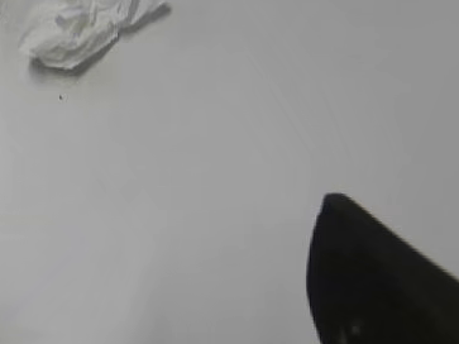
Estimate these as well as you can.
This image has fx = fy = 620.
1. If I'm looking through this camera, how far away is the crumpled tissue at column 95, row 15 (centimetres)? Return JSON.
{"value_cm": 38.6}
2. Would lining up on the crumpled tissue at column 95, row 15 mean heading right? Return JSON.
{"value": false}
